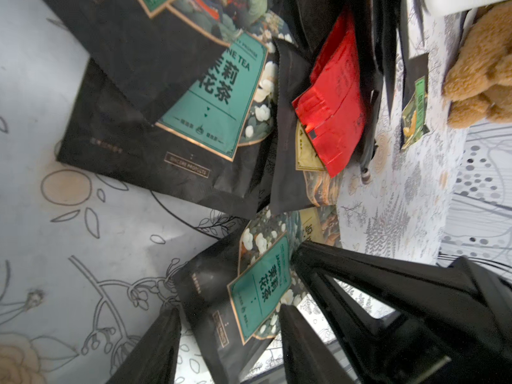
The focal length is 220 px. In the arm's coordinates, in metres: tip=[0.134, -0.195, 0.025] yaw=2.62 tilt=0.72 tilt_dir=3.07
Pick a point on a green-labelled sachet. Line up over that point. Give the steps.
Green-labelled sachet: pixel (260, 292)
Where the gripper would land: (219, 309)
Offset right in the image ≈ 0.028 m
Offset up in the image ≈ -0.003 m
Image right, in the arm's axes = (cos(yaw), sin(yaw)) = (cos(2.62), sin(2.62)) = (-0.867, 0.498)
Image up, in the arm's axes = (-sin(yaw), cos(yaw)) = (-0.498, -0.867)
Move = offset right * image right + offset up * image up = 0.028 * (-0.867, 0.498) + (-0.003) * (-0.498, -0.867) = (-0.023, 0.017) m
Target = tip + move = (0.134, -0.195) + (-0.023, 0.017) = (0.111, -0.178) m
Length of the move = sqrt((-0.023)^2 + 0.017^2) = 0.029 m
Lined up already (within 0.02 m)? 0.029 >= 0.02, so no
